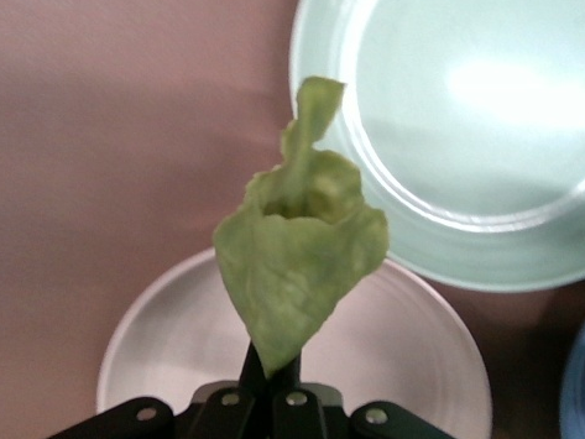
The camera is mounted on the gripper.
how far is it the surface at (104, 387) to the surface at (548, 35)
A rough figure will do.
Approximately 28 cm
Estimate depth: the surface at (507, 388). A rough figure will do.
Approximately 27 cm
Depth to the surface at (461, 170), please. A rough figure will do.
Approximately 23 cm
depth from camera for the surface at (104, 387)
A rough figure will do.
Approximately 25 cm
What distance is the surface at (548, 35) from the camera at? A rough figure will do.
Approximately 22 cm
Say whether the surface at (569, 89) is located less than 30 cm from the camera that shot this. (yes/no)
Yes
